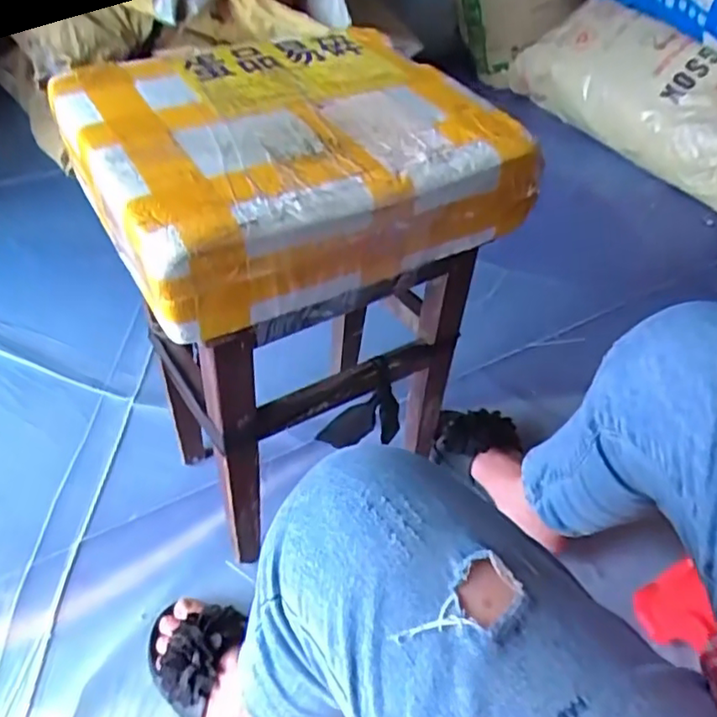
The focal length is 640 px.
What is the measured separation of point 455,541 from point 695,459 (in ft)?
0.74

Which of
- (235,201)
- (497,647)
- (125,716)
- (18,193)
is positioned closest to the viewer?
(497,647)

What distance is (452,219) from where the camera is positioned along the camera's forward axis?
550mm

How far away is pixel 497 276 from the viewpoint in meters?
1.23

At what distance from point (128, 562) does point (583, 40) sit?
5.099 ft

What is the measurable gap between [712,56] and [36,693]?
174.5 centimetres

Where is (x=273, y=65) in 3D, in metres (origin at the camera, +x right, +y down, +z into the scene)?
(-0.082, -0.282, 0.612)

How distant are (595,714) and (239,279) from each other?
0.34 meters

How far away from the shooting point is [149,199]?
0.45 metres

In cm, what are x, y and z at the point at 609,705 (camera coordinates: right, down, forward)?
(11.3, 15.6, 28.6)

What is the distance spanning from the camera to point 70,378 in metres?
0.98

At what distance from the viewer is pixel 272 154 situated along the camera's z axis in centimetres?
51.0

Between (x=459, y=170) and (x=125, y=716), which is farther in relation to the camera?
(x=125, y=716)

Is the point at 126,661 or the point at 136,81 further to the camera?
the point at 126,661

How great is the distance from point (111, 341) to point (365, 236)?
655 millimetres

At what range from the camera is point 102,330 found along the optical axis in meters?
1.03

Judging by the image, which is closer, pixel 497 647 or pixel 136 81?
pixel 497 647

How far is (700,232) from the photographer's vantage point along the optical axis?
1378 mm

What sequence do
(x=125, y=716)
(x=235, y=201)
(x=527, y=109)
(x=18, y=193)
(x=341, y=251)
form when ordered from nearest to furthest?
(x=235, y=201) → (x=341, y=251) → (x=125, y=716) → (x=18, y=193) → (x=527, y=109)

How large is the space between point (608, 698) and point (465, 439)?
1.917 ft

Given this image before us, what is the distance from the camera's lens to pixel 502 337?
4.232ft

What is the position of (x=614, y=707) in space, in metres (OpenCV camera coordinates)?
(0.115, 0.157, 0.286)

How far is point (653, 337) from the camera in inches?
19.53
